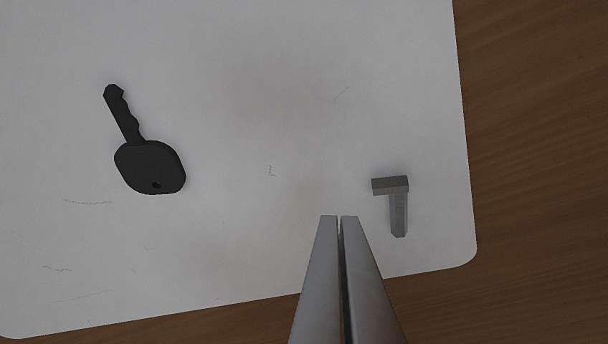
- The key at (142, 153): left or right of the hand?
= left
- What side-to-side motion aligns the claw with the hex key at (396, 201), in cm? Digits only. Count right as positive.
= 2.8
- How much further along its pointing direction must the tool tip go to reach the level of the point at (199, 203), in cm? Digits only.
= 5.6
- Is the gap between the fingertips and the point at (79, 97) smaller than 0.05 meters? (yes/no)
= no
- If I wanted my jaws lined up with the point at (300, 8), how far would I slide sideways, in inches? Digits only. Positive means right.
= -0.5
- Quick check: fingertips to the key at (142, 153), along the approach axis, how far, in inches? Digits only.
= 2.0
